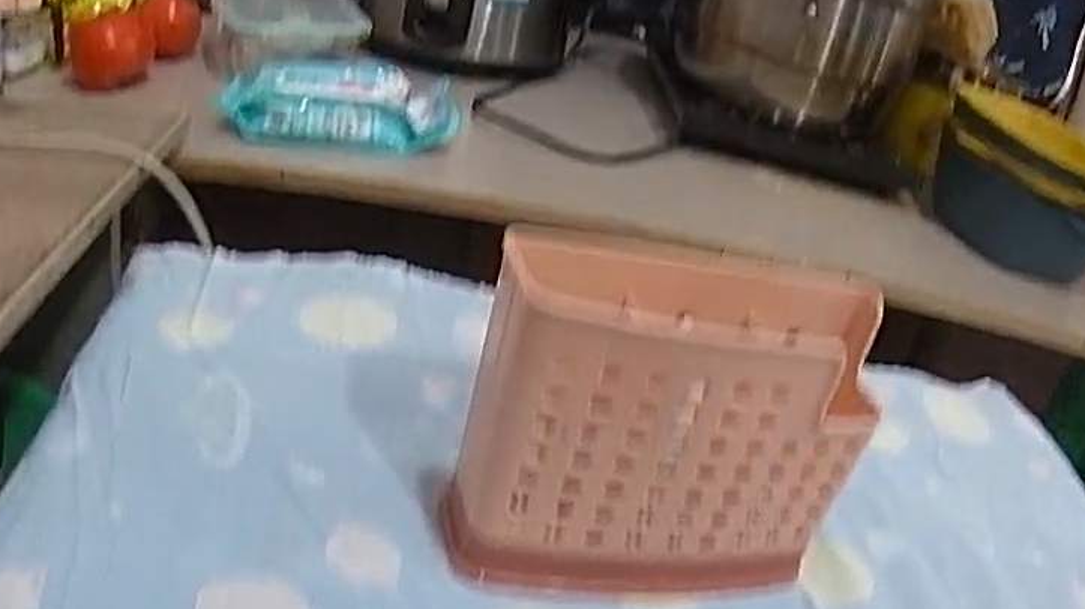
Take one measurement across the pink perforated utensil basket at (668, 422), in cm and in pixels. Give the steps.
True span ≈ 15.9 cm
Edge pixels: (638, 592), (693, 255)
Apparent span = sqrt((693 - 638)^2 + (592 - 255)^2) = 341 px
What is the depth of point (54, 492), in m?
0.403
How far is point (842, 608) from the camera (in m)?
0.448
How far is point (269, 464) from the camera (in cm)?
44.8
